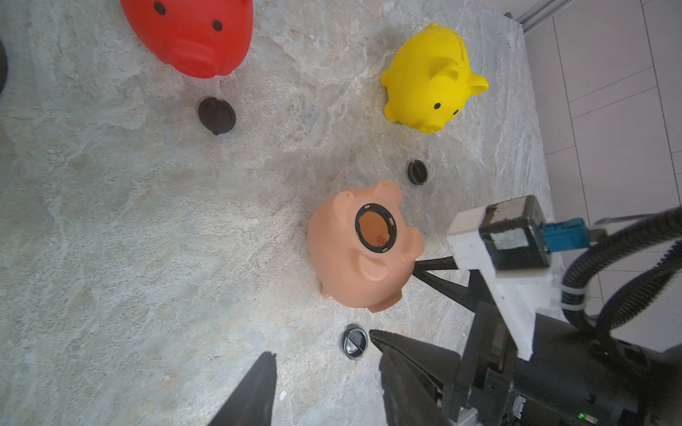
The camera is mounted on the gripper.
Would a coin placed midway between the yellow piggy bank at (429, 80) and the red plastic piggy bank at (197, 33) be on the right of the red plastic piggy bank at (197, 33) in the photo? yes
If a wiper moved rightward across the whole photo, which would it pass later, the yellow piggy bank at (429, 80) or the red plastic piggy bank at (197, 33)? the yellow piggy bank
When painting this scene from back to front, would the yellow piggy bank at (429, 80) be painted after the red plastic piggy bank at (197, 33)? no
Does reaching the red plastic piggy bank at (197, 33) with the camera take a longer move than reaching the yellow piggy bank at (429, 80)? no
